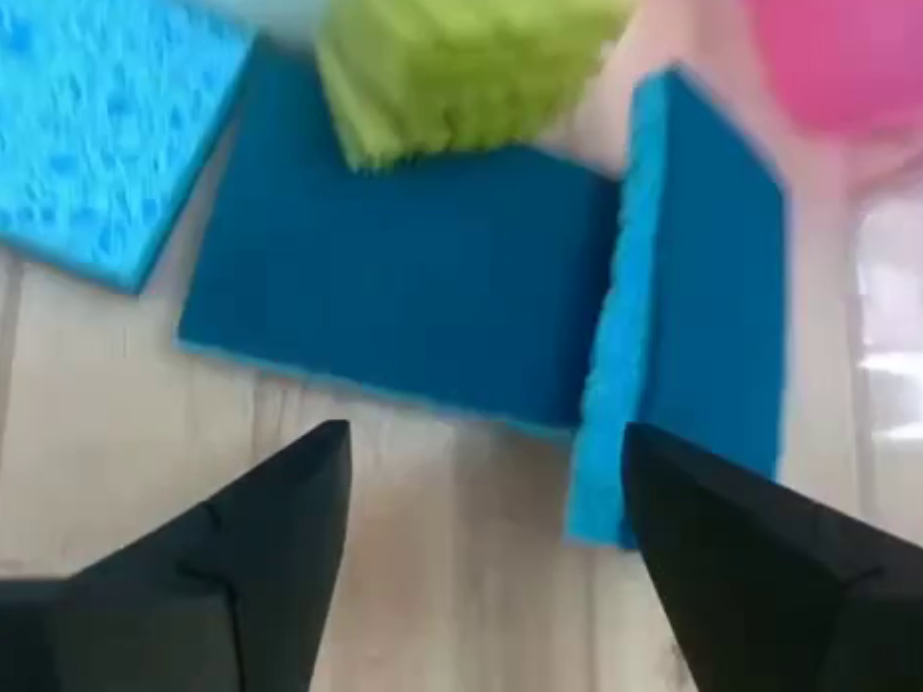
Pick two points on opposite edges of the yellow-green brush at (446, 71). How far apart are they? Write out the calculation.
Real size ≈ 6.3 cm
Edges: (321, 71), (597, 71)
Apparent size = 597 - 321 = 276 px
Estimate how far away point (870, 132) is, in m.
0.202
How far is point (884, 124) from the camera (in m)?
0.196
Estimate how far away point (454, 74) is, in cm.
13.0
